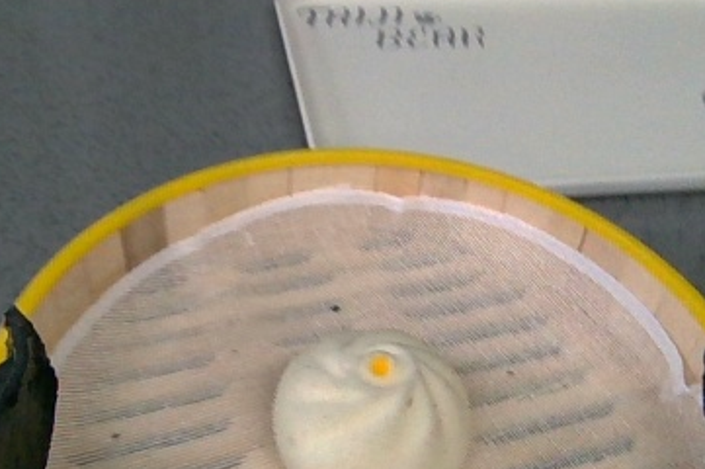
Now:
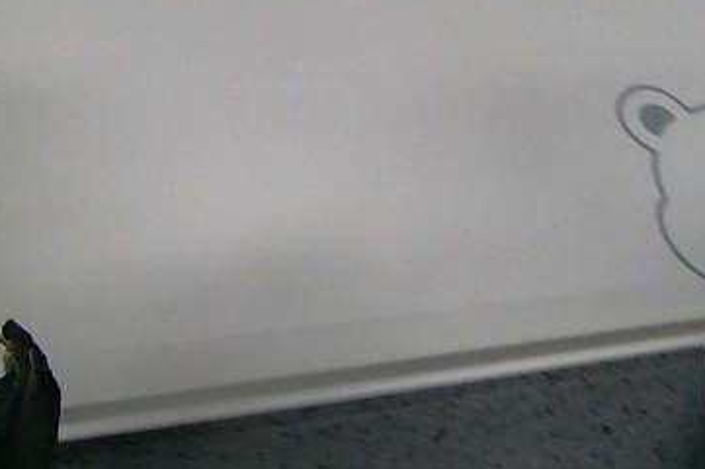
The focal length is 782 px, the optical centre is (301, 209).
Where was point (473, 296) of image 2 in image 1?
[626, 167]
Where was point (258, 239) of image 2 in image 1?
[497, 144]
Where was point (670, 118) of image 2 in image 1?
out of view
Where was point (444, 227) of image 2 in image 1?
[602, 142]
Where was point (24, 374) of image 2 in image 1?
on the gripper
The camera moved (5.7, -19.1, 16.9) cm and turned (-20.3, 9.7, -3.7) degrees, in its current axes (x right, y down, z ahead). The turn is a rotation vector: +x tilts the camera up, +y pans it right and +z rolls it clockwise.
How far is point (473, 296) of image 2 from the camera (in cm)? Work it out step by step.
In image 1: (626, 167)
Lens distortion: small
With the camera's turn undone = (626, 167) rotated by (20.3, -9.7, 3.7) degrees = (509, -100)
Shift in y = -100 - 296 = -396 px
Pixels from centre = -100 - 209 = -309 px
Depth = (focal length * move down - pixels from centre * move ahead) / shift = (782 * (-19.1) - (-309) * 16.9) / (-396) = (-14936.2 - (-5222.1)) / (-396) = -9714.1 / (-396) = 24.5 cm
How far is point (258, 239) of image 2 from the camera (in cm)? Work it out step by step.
In image 1: (497, 144)
Lens distortion: small
With the camera's turn undone = (497, 144) rotated by (20.3, -9.7, 3.7) degrees = (385, -140)
Shift in y = -140 - 239 = -379 px
Pixels from centre = -140 - 209 = -349 px
Depth = (focal length * move down - pixels from centre * move ahead) / shift = (782 * (-19.1) - (-349) * 16.9) / (-379) = (-14936.2 - (-5898.1)) / (-379) = -9038.1 / (-379) = 23.8 cm
